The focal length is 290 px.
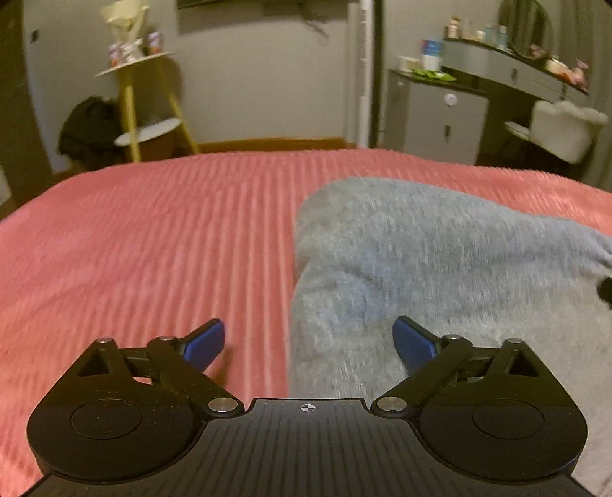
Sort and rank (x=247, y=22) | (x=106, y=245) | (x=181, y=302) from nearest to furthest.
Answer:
1. (x=181, y=302)
2. (x=106, y=245)
3. (x=247, y=22)

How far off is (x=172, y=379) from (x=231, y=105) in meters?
1.910

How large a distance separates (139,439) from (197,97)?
1992 millimetres

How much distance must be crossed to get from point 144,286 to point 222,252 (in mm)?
70

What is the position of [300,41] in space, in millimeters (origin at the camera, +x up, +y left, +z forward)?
(1284, 47, 1369)

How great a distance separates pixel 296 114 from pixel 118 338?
1795mm

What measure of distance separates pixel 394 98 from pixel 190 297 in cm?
148.7

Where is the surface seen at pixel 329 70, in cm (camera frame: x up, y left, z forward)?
(113.0, -13.1, 149.2)

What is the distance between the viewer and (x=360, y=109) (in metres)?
1.410

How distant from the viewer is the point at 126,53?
40.18 inches

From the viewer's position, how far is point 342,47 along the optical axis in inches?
54.58

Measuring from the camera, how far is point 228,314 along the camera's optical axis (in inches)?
6.96

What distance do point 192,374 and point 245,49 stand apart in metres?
1.884

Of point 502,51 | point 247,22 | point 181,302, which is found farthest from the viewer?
point 247,22

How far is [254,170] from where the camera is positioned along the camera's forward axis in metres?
0.346

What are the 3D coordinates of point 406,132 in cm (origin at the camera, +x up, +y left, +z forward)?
(59.9, -47.6, 125.2)

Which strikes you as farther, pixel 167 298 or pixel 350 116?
pixel 350 116

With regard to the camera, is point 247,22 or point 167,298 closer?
point 167,298

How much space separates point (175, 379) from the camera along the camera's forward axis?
7.0 cm

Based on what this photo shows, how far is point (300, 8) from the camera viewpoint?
1227mm

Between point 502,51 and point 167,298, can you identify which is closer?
point 167,298

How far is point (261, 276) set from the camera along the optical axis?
0.666 ft

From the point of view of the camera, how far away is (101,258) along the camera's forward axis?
22.1 centimetres
